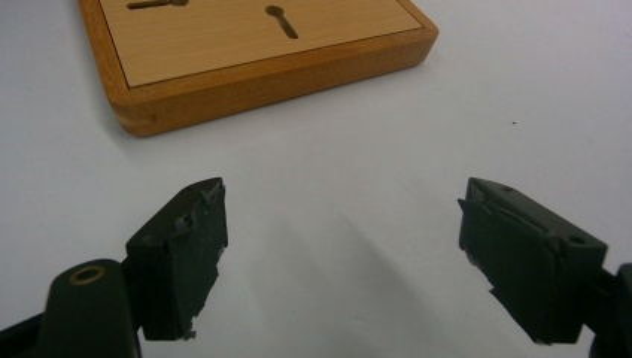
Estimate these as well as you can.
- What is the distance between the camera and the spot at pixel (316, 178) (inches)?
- I'd estimate 5.6 in.
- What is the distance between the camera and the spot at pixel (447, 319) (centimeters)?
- Roughly 12.1 cm from the viewpoint.
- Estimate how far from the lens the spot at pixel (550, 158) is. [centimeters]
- Maybe 17.5 cm.
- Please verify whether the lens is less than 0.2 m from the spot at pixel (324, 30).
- yes
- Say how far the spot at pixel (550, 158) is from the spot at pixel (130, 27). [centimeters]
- They're about 22.0 cm apart.
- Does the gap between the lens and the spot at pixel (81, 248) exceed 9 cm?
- yes
